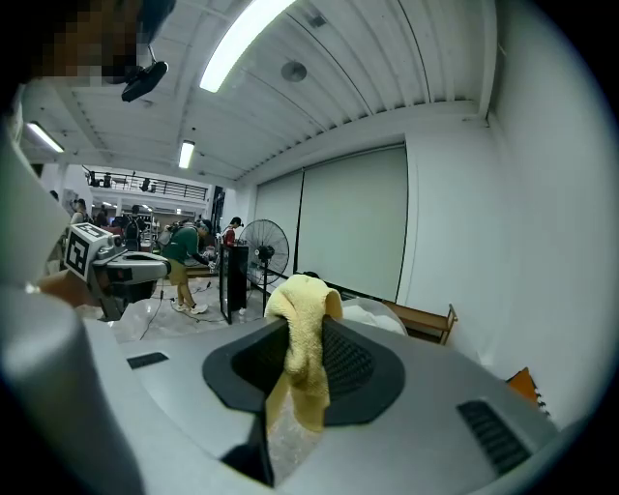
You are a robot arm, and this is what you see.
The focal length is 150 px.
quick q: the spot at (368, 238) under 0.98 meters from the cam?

no

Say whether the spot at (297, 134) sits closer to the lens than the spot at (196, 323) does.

no

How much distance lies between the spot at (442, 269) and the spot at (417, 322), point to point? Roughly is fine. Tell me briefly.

I get 0.6 meters.

